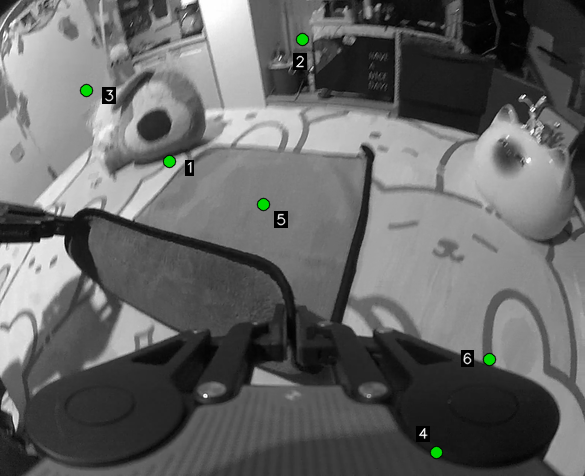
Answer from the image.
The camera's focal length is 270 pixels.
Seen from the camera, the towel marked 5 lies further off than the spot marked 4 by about 29 centimeters.
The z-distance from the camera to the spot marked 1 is 44 centimeters.
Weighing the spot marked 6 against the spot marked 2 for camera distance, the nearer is the spot marked 6.
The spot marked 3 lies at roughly 73 centimeters from the camera.
